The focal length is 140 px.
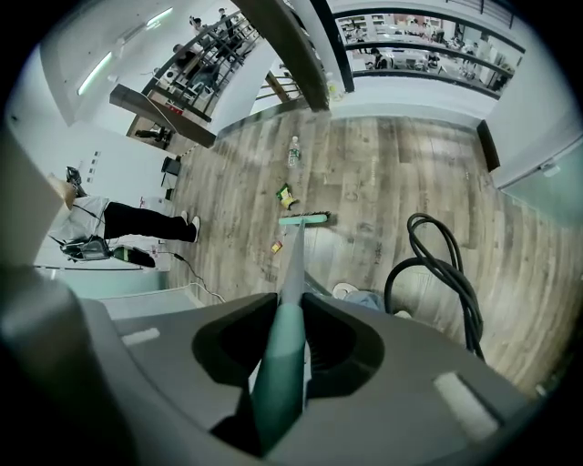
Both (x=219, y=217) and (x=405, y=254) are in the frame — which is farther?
(x=219, y=217)

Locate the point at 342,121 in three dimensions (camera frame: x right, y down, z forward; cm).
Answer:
(33.7, -72.4, 76.4)

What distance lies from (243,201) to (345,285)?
0.959 meters

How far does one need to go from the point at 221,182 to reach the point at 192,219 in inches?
27.32

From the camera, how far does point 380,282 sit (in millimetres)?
610

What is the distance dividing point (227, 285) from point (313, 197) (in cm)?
104.2

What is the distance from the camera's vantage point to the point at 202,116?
1.317 metres

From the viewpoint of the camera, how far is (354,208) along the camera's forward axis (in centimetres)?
70.5

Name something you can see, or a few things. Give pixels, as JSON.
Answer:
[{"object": "teal broom handle", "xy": [284, 299]}]

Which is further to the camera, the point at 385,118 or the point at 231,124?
the point at 231,124

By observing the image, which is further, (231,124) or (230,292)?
(231,124)

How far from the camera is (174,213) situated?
6.297 feet

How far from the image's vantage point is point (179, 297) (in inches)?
51.37

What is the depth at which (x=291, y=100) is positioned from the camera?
97.4 cm

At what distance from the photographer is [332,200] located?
2.507 ft

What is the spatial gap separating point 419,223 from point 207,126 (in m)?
2.450

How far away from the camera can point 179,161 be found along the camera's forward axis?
7.009ft

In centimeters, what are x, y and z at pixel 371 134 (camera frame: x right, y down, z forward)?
(48.1, -57.6, 67.6)
